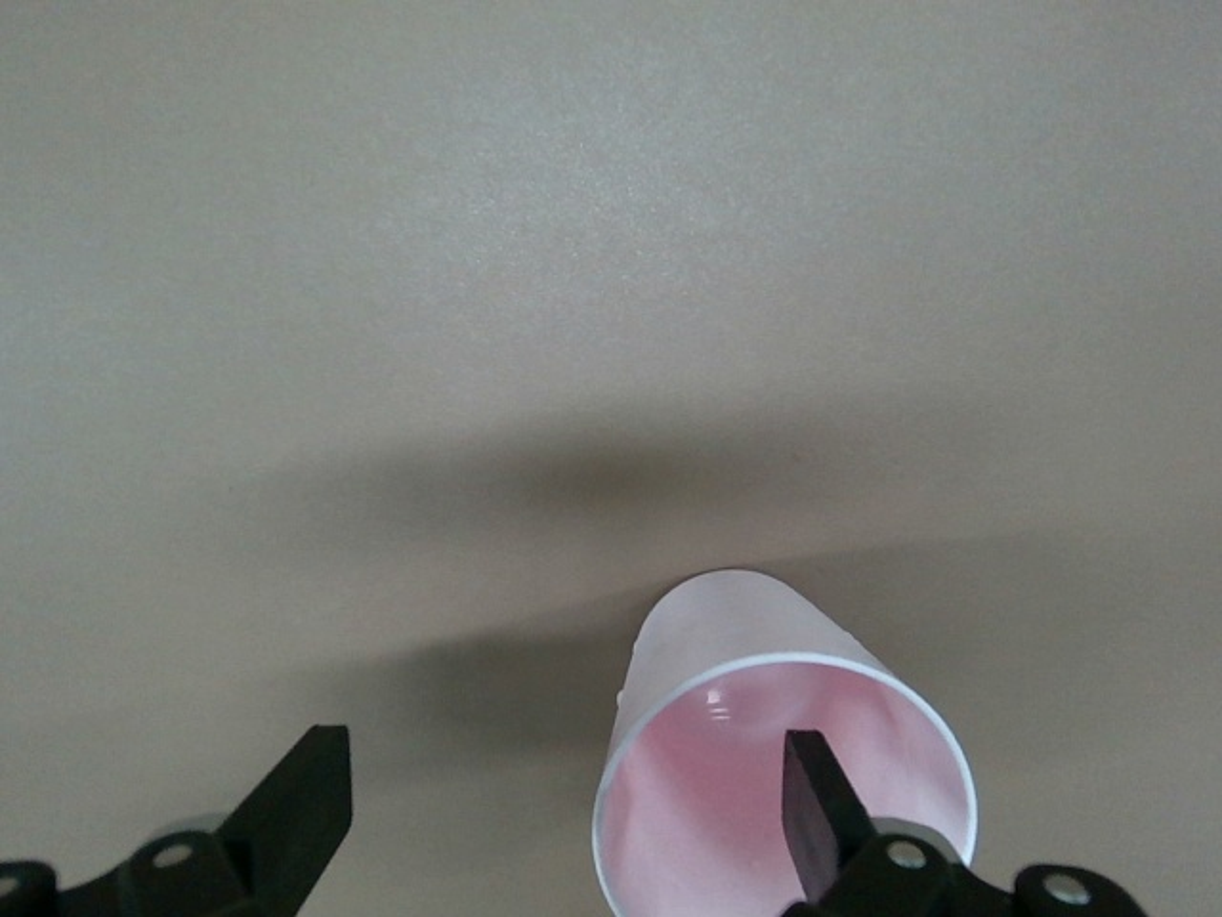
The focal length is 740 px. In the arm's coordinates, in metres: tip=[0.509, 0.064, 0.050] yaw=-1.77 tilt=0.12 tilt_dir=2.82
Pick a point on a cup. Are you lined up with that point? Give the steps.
Cup: at (739, 663)
Where the gripper would land: (584, 636)
Offset right in the image ≈ 0.035 m
Offset up in the image ≈ 0.029 m, after correcting for the viewing angle (in raw pixels, the point is below the landing spot)
Image right, in the arm's axes = (cos(yaw), sin(yaw)) = (cos(-1.77), sin(-1.77)) = (-0.198, -0.980)
Image up, in the arm's axes = (-sin(yaw), cos(yaw)) = (0.980, -0.198)
Move = offset right × image right + offset up × image up = 0.035 × (-0.198, -0.980) + 0.029 × (0.980, -0.198) = (0.021, -0.040) m
Target = tip + move = (0.509, 0.064) + (0.021, -0.040) = (0.530, 0.024) m
Distance to move = √(0.021² + (-0.040)²) = 0.045 m
Lined up (within 0.02 m)? 0.045 ≥ 0.02, so no
